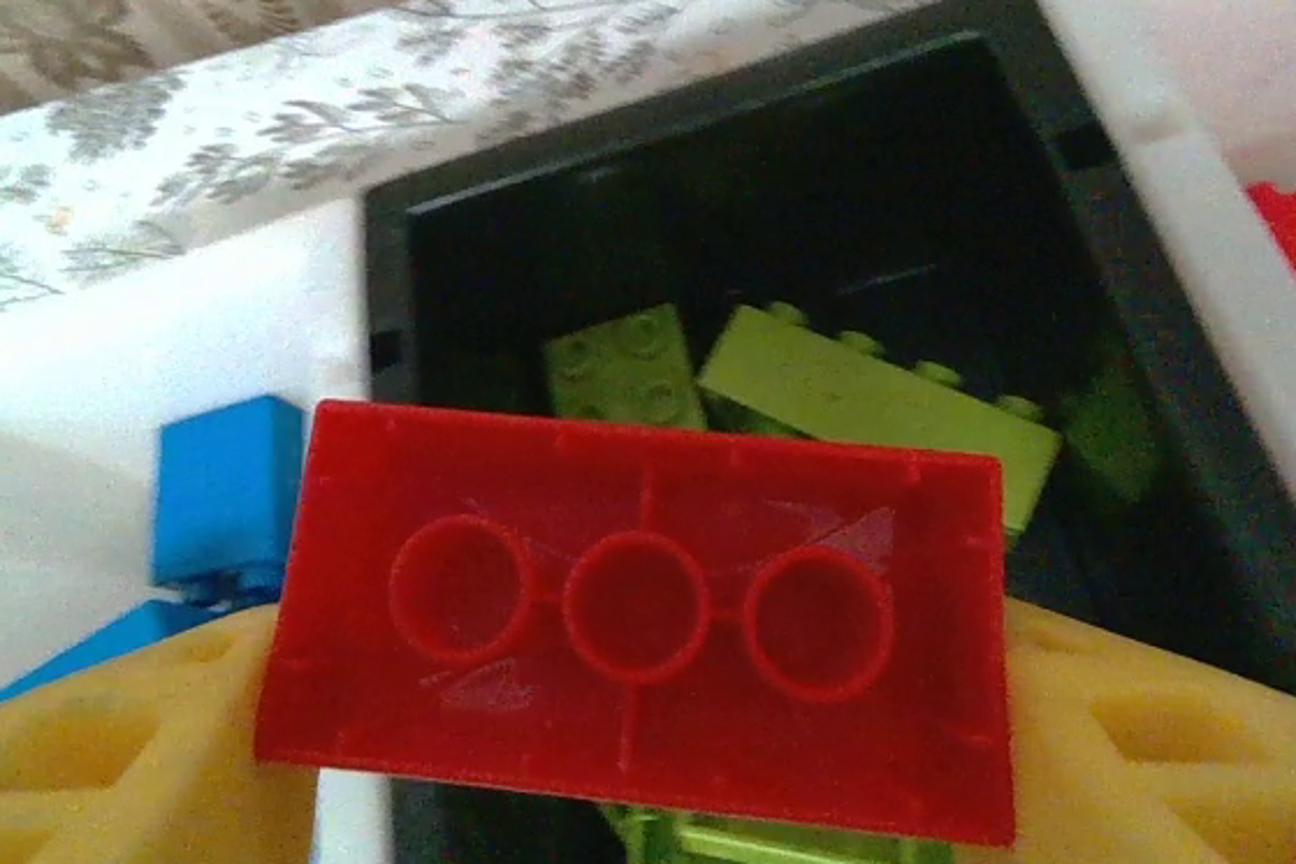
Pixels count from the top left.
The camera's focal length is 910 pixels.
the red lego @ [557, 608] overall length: 0.063 m.
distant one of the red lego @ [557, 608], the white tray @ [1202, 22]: The white tray.
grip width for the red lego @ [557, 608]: 0.031 m.
